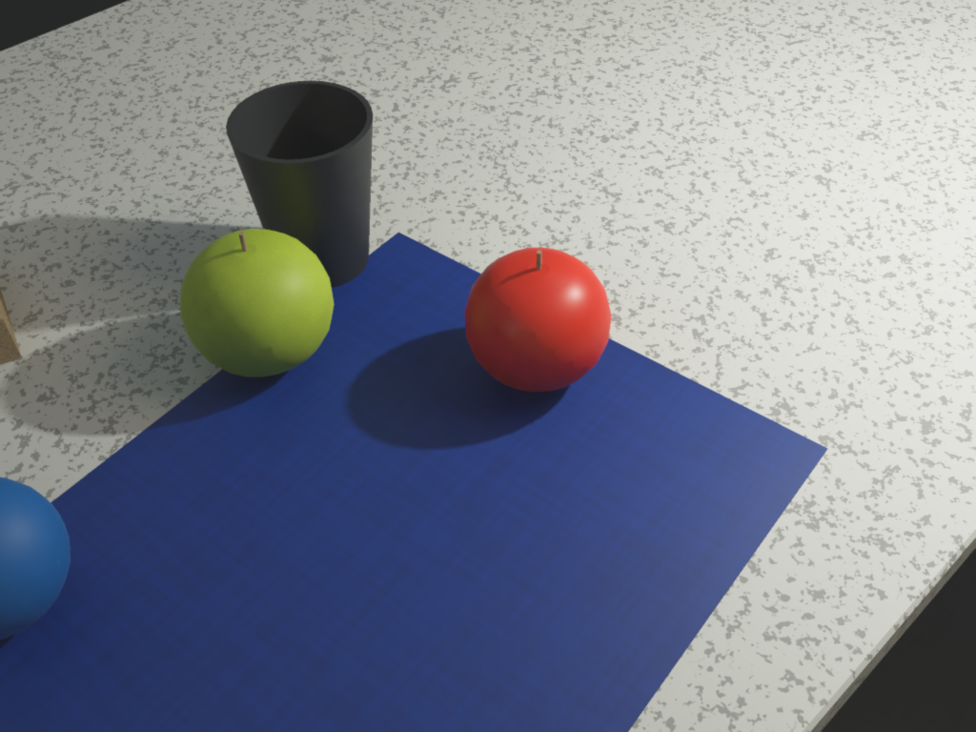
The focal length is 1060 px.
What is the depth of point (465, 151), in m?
0.68
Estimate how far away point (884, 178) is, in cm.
65.0
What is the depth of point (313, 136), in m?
0.58
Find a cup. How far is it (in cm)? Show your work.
Pixel: (312, 186)
Edges: (246, 183), (370, 183)
Apparent span = 370 - 246 = 124 px
True span ≈ 6.3 cm
Distance from the camera = focal length * true span / apparent span = 1060 * 6.3 / 124 = 53.9 cm
